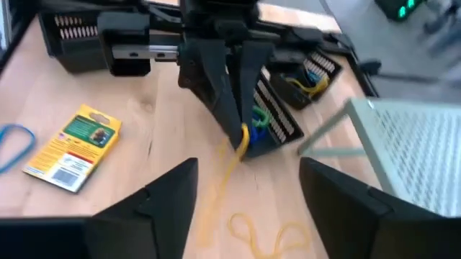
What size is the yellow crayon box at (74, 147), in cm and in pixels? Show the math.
Physical size ≈ 11.3 cm
Edge pixels: (49, 181), (102, 113)
Size in pixels = √((102 − 49)² + (181 − 113)²) = 86 px
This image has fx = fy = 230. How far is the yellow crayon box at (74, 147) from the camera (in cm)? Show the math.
Depth = focal length × physical size ÷ size in pixels = 230 × 11.3 ÷ 86 = 30.2 cm
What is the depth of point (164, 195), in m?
0.069
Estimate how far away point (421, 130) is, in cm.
29.7
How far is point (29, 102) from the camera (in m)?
0.350
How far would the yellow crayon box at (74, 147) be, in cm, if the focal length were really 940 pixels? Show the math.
Depth = focal length × physical size ÷ size in pixels = 940 × 11.3 ÷ 86 = 123.5 cm
